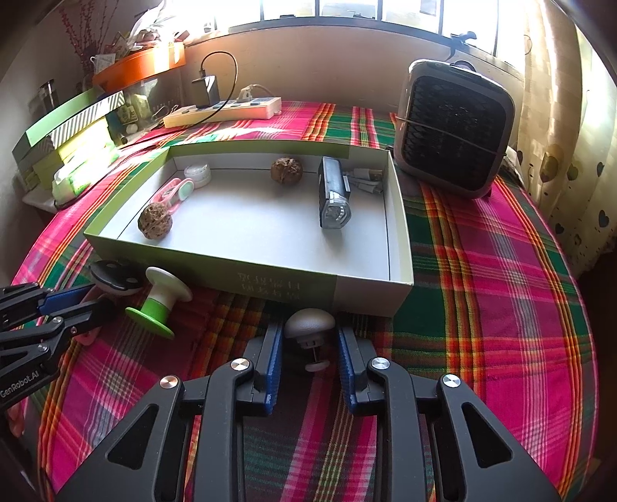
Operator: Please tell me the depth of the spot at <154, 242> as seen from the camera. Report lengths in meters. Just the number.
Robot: 0.169
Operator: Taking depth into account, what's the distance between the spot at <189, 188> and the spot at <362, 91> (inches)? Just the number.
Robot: 18.3
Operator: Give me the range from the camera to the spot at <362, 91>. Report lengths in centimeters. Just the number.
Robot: 43.8
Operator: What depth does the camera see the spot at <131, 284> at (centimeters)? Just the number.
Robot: 12.8
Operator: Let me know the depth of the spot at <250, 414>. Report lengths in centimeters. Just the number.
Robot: 6.7
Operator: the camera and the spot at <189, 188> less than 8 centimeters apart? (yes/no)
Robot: no
